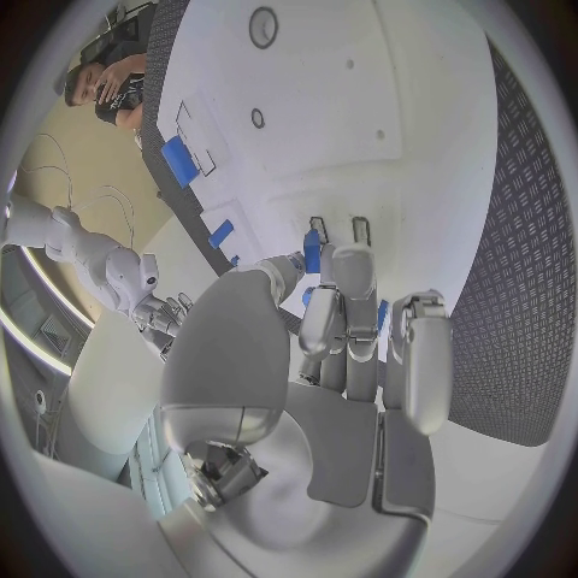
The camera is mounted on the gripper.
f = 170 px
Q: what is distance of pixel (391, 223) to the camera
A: about 8.6cm
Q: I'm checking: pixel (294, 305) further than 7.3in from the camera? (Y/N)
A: Y
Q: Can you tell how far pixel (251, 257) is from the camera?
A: about 25.0cm
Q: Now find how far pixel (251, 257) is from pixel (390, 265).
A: about 20.0cm
